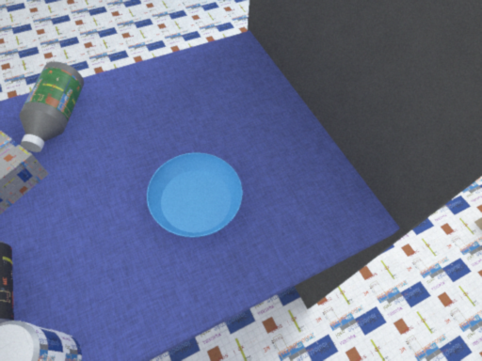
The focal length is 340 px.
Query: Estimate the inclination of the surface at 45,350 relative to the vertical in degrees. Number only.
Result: 0
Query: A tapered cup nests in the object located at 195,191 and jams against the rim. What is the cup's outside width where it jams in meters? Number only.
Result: 0.142
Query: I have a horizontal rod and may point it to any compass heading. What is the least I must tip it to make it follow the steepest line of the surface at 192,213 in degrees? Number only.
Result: 0
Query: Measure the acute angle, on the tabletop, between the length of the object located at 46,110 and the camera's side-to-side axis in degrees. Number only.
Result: 86
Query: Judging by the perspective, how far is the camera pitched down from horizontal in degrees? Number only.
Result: 60
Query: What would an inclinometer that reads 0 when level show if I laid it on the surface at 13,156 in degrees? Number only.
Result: 0
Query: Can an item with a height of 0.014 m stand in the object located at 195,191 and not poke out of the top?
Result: yes
